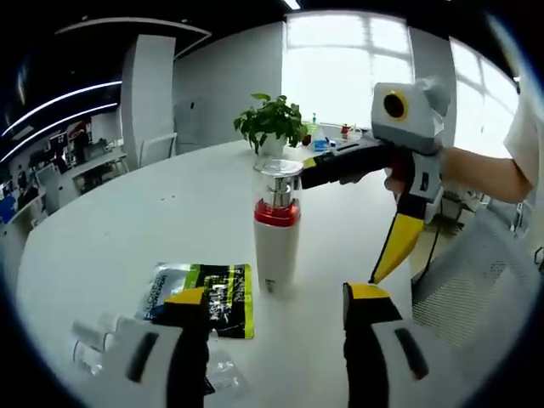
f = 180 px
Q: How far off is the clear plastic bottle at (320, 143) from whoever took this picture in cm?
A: 112.2cm
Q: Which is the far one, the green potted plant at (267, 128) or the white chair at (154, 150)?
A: the white chair
